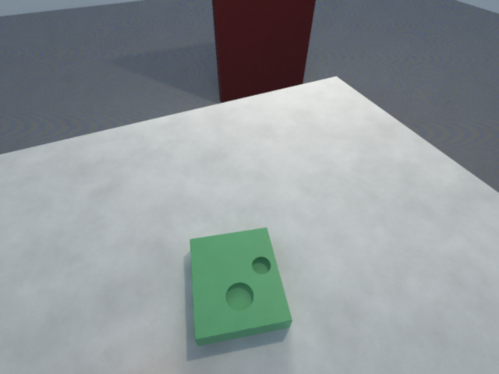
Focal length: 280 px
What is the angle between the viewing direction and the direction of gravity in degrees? 42°.
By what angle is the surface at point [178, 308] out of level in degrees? 0°.
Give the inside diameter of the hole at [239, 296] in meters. 0.026 m.
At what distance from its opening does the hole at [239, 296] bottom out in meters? 0.005 m.
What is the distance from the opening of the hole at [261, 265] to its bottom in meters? 0.006 m.
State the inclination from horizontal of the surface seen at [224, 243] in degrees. 0°.
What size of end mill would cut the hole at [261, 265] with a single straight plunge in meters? 0.019 m.
